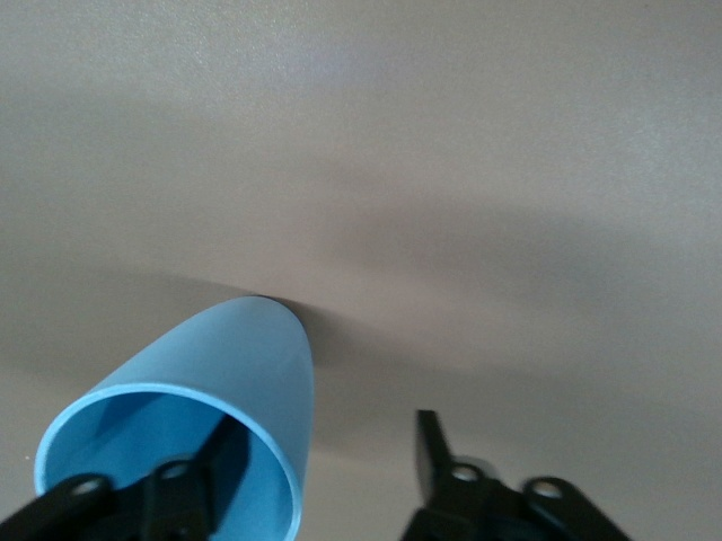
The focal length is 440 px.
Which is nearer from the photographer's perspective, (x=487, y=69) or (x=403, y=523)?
(x=487, y=69)

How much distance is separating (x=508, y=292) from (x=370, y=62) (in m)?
0.125

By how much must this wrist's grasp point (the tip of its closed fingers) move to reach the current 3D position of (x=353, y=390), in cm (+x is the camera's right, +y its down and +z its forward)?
(0.5, 0.3, 6.9)

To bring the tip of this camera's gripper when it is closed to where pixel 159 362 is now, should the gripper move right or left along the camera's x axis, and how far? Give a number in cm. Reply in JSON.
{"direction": "left", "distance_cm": 5.0}

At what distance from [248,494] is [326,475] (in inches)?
3.67

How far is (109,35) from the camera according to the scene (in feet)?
0.608

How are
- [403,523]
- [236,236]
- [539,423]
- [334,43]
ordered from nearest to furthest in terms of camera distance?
1. [334,43]
2. [236,236]
3. [539,423]
4. [403,523]

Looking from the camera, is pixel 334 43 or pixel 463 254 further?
pixel 463 254

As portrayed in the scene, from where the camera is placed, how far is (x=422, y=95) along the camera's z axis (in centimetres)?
19.0

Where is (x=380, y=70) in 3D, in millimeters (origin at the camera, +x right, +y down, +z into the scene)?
(7, -87, 188)

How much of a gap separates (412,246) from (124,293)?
146mm

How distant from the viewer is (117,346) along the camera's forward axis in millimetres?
228

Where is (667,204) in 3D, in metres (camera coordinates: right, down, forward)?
(0.142, -0.032, 0.202)

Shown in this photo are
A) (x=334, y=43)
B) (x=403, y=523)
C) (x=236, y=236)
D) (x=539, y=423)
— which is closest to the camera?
(x=334, y=43)

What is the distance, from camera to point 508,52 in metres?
0.185

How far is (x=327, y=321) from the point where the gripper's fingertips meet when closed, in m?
0.068

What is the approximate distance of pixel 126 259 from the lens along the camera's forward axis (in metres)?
0.214

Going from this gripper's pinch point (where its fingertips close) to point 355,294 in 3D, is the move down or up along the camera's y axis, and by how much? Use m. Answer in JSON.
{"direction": "up", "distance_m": 0.049}

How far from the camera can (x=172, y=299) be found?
220mm

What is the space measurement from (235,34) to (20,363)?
20.4 centimetres

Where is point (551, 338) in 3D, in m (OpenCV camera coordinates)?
(0.096, 0.034, 0.222)

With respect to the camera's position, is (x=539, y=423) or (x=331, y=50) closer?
(x=331, y=50)

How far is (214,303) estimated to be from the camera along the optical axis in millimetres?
220

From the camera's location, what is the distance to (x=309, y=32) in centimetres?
18.4

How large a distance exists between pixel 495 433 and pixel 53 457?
202 millimetres

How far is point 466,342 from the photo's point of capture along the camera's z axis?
22.4cm

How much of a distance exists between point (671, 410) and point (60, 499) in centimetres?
27.2
